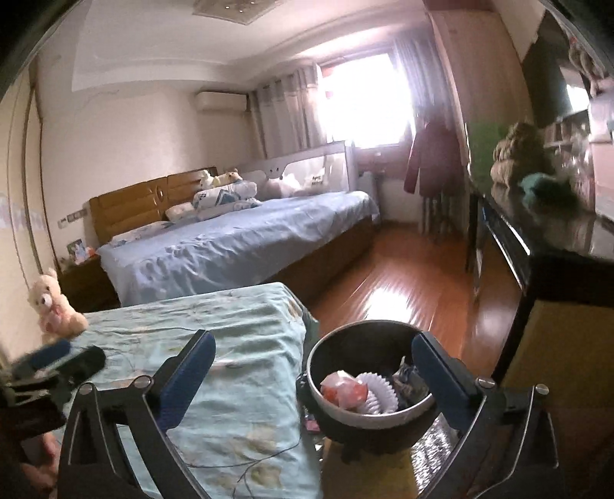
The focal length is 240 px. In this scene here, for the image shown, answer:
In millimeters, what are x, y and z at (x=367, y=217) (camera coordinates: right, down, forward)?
(445, -366, 1831)

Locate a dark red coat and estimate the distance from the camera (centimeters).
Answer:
[432, 154], 167.1 centimeters

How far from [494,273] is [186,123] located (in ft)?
11.148

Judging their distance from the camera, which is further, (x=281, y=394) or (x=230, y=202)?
(x=230, y=202)

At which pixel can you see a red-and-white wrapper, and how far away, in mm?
(344,390), 235 mm

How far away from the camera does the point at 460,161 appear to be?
5.101 feet

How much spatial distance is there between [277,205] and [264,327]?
1555 millimetres

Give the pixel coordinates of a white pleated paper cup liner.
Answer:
(378, 392)

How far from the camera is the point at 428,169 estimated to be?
174.7 centimetres

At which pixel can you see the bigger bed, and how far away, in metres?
[238,246], 0.873 metres

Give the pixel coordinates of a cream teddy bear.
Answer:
(52, 304)

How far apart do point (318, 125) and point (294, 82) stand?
77.7cm

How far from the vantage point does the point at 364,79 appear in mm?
2124

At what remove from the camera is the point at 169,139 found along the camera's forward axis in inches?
88.62

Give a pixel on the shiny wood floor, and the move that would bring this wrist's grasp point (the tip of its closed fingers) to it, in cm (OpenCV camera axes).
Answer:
(403, 285), offset (57.4, 9.7, 127.3)

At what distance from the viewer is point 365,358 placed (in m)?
0.387

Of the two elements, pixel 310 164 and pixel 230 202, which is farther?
pixel 310 164

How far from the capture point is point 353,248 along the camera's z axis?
1.694 metres

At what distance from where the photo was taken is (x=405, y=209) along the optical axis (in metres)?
2.461

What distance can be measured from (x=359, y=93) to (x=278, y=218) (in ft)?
7.378

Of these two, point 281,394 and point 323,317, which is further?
point 323,317

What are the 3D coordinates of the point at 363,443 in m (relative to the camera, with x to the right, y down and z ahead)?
(0.065, 0.230, 0.232)

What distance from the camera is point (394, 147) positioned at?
2257 mm
